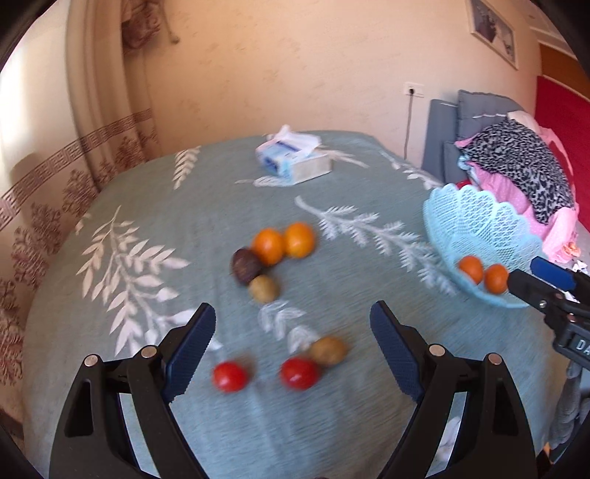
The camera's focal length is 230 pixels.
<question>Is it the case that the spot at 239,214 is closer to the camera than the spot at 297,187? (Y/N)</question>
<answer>Y</answer>
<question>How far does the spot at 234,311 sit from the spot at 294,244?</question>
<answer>about 3.8 inches</answer>
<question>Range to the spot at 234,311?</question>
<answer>about 8.6 inches</answer>
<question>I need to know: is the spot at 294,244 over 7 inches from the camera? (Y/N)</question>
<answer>Y</answer>
